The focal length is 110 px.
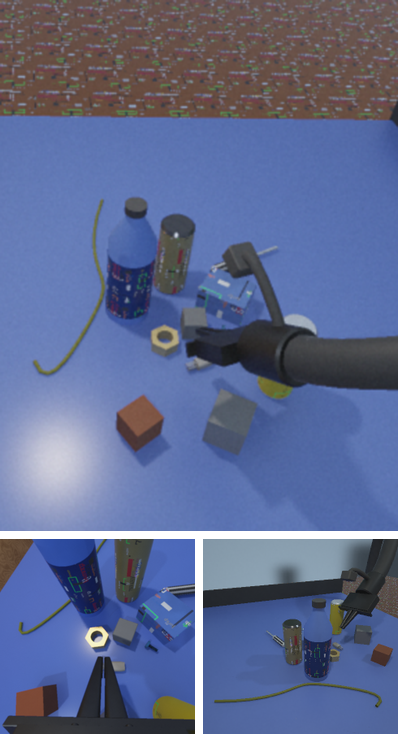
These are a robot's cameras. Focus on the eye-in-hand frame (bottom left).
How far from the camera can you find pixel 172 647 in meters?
0.206

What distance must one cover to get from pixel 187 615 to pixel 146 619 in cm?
6.3

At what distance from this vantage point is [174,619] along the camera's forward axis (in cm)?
17.8

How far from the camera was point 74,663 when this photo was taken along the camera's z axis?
0.229m

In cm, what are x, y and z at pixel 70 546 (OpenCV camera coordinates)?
(-2.7, -9.1, 11.9)

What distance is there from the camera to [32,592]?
0.306 meters

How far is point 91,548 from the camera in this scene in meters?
0.136

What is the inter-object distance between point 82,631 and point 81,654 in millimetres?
50

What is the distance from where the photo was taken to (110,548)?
314 mm

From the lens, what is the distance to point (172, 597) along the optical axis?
190 mm

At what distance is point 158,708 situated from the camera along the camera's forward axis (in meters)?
0.159

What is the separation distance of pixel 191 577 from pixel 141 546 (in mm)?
192

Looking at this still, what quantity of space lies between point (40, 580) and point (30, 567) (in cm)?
6.2

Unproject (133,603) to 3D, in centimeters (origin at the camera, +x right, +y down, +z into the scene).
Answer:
(8.1, -7.3, 24.9)

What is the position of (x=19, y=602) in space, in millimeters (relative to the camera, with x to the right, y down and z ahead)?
(-194, -84, 301)

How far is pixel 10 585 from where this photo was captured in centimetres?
32.7
